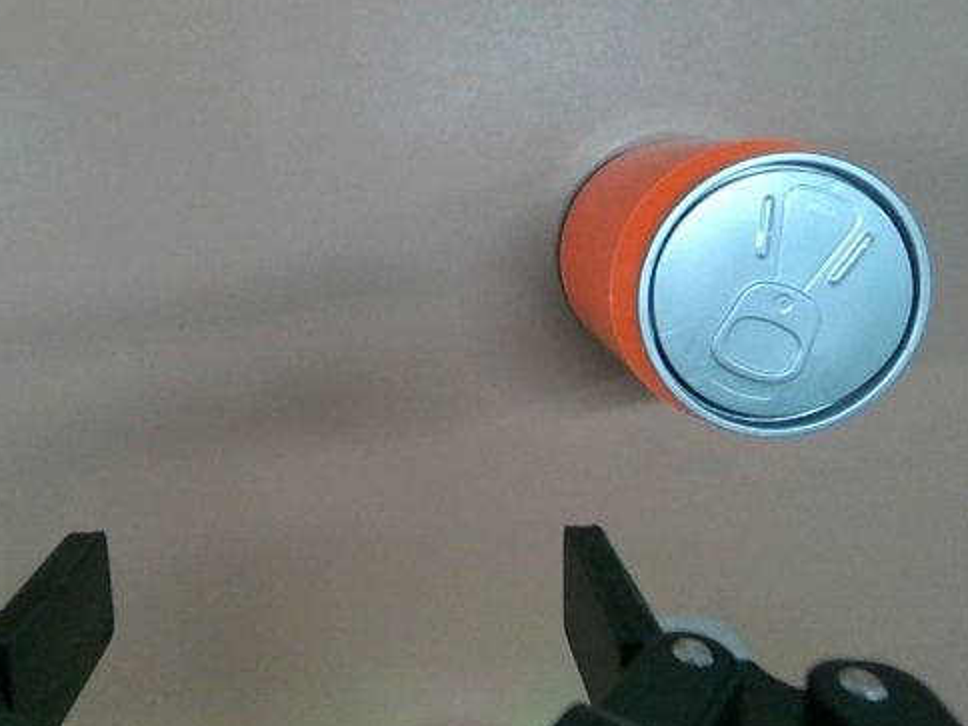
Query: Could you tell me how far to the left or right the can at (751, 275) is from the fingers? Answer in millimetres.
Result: right: 220
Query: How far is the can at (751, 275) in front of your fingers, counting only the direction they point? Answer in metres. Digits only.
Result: 0.278
